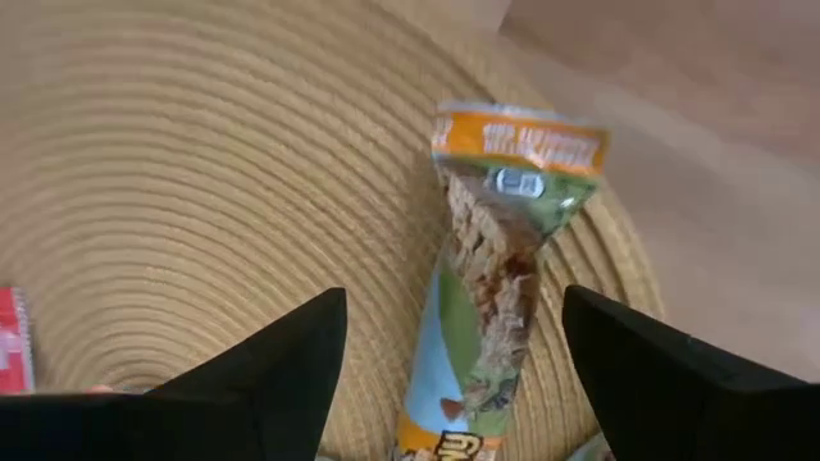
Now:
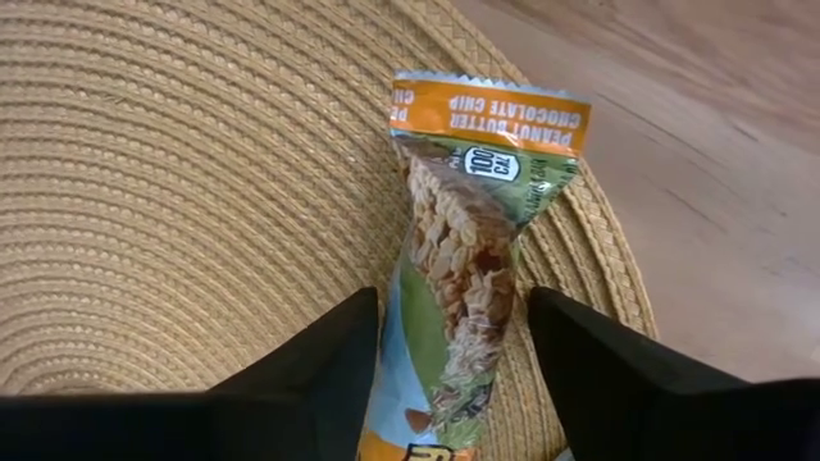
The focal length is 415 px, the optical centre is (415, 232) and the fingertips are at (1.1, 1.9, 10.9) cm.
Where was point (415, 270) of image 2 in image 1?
[453, 274]
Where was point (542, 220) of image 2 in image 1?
[564, 232]
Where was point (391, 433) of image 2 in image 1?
[427, 420]
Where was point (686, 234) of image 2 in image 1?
[696, 246]
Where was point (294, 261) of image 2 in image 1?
[342, 266]
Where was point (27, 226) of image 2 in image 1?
[110, 231]
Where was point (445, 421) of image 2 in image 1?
[475, 411]
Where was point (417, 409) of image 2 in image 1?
[450, 398]
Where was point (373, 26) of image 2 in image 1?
[416, 63]
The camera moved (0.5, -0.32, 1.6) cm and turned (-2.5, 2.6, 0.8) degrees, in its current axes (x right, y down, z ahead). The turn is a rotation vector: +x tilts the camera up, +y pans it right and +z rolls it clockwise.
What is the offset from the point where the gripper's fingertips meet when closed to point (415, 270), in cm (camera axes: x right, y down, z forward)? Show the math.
Match in image 1: (453, 274)
Lens distortion: small
Corrected for the turn = (453, 274) rotated by (2.5, -2.6, -0.8) degrees = (434, 255)
Disparity in x = 434 - 415 = 19 px
Pixels from centre = 434 - 415 = 19 px
Depth = (focal length * move right - pixels from centre * move ahead) / disparity = (415 * 0.5 - 19 * 1.6) / 19 = (207.5 - 30.4) / 19 = 177.1 / 19 = 9.3 cm
Right of the camera = (x - centre x) * depth / focal length = (415 - 415) * 9.3 / 415 = 0.0 cm
Down from the camera = (y - centre y) * depth / focal length = (270 - 232) * 9.3 / 415 = 0.9 cm
From the fingertips = (right, down, depth) - fingertips = (0.0, 0.9, 9.3) - (1.1, 1.9, 10.9) = (-1.1, -1.0, -1.6) cm
Between the fingers? maybe
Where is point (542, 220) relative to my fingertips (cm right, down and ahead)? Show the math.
Match in image 1: (564, 232)
Lens distortion: small
Corrected for the turn = (564, 232) rotated by (2.5, -2.6, -0.8) degrees = (543, 212)
Disparity in y = 212 - 220 = -8 px, too small to triangulate
Depth by eye ≈ 11.4 cm
Right of the camera = (x - centre x) * depth / focal length = (542 - 415) * 11.4 / 415 = 3.5 cm
Down from the camera = (y - centre y) * depth / focal length = (220 - 232) * 11.4 / 415 = -0.3 cm
From the fingertips = (right, down, depth) - fingertips = (3.5, -0.3, 11.4) - (1.1, 1.9, 10.9) = (2.4, -2.2, 0.5) cm
Between the fingers? no
